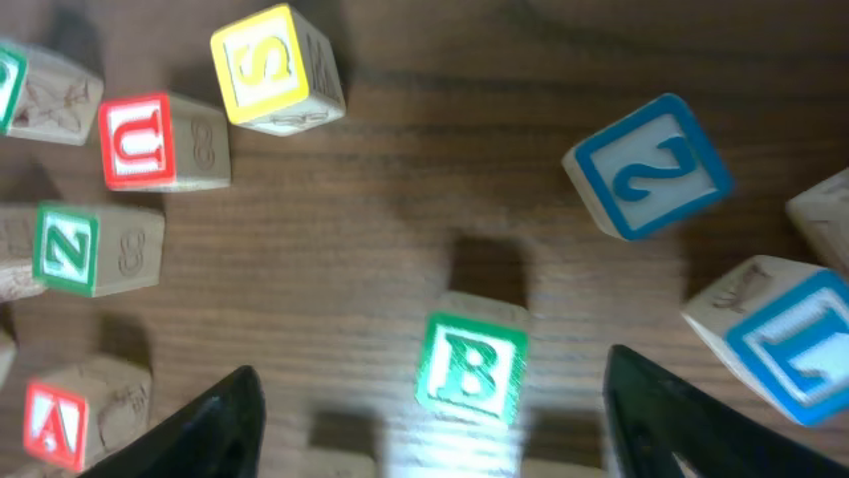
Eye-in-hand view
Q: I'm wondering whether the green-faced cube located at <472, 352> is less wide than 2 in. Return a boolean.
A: True
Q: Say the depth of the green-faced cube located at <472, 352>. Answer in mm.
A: 124 mm.
